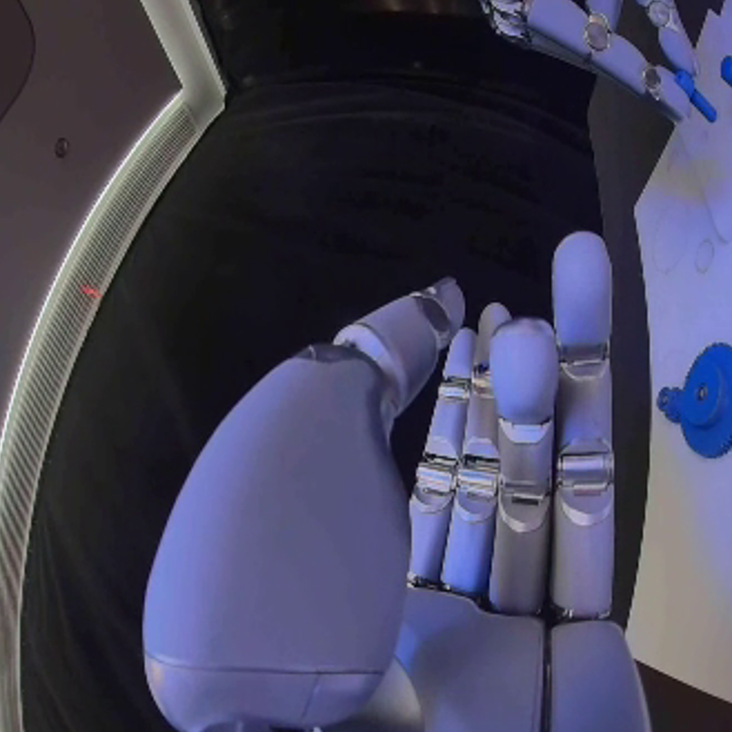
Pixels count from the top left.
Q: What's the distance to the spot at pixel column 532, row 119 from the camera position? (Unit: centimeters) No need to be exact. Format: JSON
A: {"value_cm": 92}
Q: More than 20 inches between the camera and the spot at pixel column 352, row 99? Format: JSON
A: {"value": true}
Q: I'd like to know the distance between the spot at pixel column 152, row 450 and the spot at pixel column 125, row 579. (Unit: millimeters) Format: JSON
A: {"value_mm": 309}
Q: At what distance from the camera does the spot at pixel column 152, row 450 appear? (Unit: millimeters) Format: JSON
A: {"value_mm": 700}
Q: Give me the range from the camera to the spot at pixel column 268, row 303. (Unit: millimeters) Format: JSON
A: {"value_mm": 779}
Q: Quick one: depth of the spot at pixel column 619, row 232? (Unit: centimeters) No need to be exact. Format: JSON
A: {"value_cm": 31}
